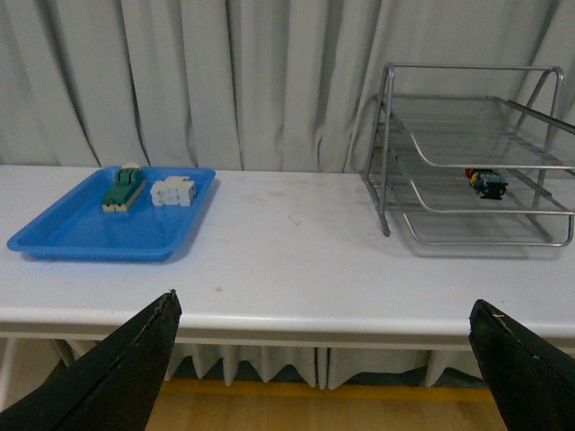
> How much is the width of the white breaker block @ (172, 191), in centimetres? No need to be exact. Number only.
8
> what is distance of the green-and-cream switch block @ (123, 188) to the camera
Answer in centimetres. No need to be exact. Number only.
69
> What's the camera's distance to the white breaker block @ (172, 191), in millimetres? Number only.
678
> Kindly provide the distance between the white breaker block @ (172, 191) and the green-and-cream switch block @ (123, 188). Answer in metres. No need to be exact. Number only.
0.10
